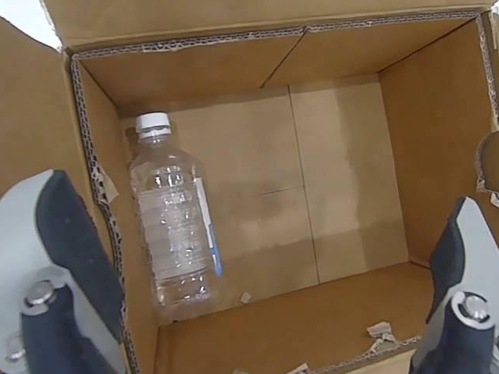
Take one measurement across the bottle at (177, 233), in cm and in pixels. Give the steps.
Real size: about 18.3 cm
Endpoints: (153, 113), (194, 316)
Size in pixels = sqrt((194 - 153)^2 + (316 - 113)^2) = 207 px
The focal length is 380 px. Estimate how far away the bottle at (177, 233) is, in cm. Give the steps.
Distance from the camera = focal length * real size / size in pixels = 380 * 18.3 / 207 = 33.6 cm
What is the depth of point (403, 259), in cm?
43.5
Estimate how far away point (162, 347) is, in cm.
32.2
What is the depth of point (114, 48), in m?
0.221
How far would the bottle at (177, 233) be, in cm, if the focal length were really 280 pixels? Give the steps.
Distance from the camera = focal length * real size / size in pixels = 280 * 18.3 / 207 = 24.8 cm
